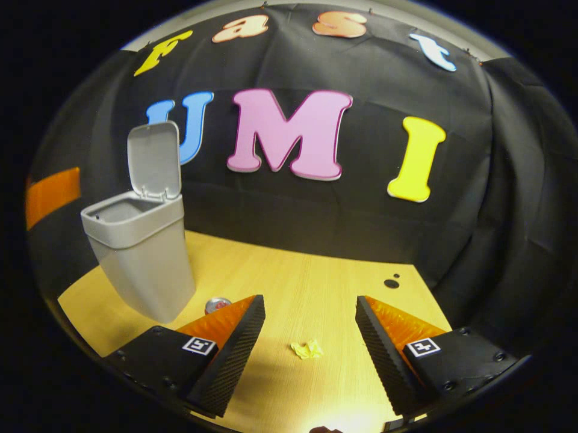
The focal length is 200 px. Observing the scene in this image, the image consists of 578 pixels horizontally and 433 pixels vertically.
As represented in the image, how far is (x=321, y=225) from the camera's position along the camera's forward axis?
660 millimetres

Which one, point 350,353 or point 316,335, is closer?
point 350,353

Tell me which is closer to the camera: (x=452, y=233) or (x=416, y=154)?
(x=416, y=154)

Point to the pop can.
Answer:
(217, 305)

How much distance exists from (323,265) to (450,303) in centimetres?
72.7

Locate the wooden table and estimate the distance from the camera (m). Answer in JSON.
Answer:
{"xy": [338, 282], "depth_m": 0.567}

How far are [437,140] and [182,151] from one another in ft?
2.93

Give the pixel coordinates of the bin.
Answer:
[136,252]

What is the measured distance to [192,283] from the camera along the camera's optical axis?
1.404 feet

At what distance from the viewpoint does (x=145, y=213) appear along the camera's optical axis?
0.27 meters

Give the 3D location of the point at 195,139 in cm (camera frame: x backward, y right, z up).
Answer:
(-56.1, -32.8, 30.4)

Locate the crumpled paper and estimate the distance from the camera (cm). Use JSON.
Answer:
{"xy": [307, 349], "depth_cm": 30.6}

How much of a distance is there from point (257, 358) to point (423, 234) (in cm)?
72.5

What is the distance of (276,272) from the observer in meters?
0.59

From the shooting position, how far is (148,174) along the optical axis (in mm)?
369

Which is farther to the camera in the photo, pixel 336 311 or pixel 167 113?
pixel 167 113

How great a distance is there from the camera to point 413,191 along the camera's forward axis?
54.8 centimetres

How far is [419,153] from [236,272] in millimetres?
738

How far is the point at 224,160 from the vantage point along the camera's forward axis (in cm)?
59.0

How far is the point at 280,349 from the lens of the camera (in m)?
0.31

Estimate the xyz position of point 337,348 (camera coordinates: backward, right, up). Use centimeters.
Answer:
(-30.8, 9.5, -32.0)
